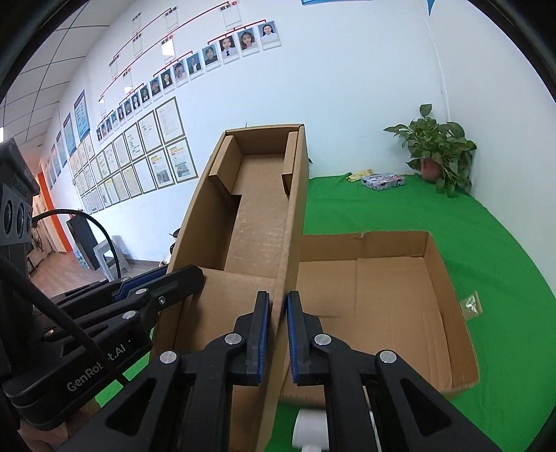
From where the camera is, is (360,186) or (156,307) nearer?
(156,307)

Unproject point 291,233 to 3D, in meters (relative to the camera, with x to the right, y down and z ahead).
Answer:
(0.008, -0.005, 0.131)

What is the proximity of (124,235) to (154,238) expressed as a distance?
2.231 feet

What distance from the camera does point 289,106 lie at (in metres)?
1.02

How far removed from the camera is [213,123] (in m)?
1.20

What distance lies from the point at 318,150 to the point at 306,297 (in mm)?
949

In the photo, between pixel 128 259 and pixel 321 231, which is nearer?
pixel 321 231

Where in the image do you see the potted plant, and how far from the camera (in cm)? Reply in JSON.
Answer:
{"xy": [434, 146], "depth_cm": 69.4}

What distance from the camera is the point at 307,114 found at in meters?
1.02

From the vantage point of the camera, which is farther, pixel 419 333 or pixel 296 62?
pixel 296 62

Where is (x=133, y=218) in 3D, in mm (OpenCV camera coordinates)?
(-1607, -264, 1978)

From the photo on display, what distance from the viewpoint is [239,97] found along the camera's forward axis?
3.471 ft

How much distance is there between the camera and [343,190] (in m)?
0.94

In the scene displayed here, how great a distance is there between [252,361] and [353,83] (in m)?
1.24

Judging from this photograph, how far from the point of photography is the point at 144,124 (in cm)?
131.5

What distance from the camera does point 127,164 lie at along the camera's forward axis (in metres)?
1.60

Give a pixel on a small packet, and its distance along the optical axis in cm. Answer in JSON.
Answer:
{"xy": [382, 182], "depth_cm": 86.8}

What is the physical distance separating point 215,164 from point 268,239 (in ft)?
0.26

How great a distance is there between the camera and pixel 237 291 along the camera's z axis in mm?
142

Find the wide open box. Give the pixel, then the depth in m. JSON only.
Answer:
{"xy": [382, 299], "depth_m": 0.379}
